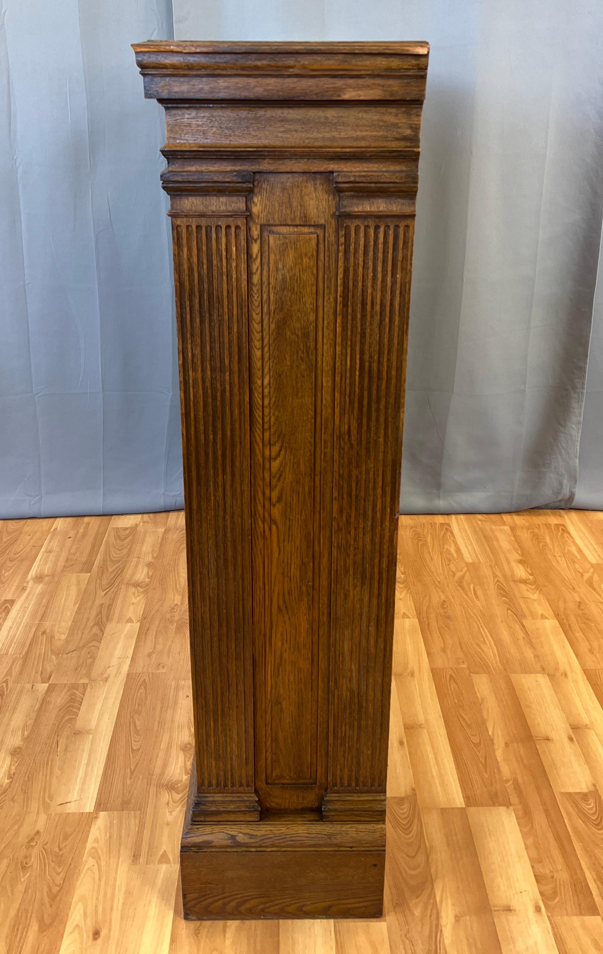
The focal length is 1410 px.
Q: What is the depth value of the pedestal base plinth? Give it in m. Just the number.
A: 1.93
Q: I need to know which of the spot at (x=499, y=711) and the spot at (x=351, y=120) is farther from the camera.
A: spot at (x=499, y=711)
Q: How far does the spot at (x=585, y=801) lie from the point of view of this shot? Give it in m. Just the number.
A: 2.16
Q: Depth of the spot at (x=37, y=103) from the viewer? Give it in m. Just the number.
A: 2.74
